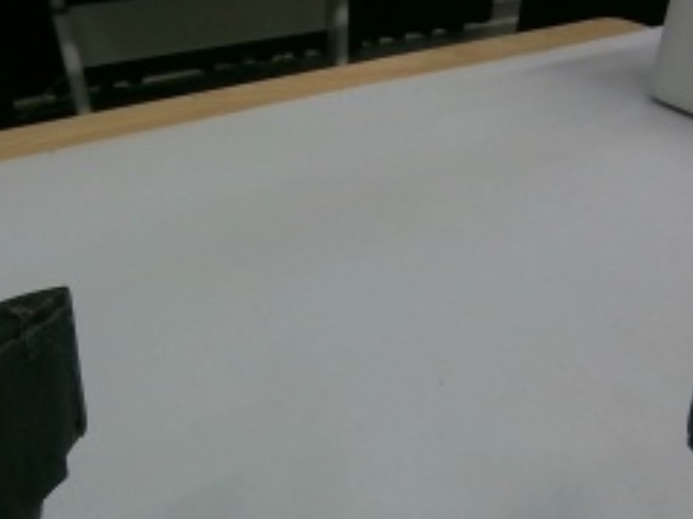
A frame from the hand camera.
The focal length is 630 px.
The depth of the surface at (468, 381) is 0.228 m.
As the crow flies, the surface at (468, 381) to the surface at (494, 27) is 2.748 m.
The surface at (494, 27) appears at a camera distance of 2.716 m.
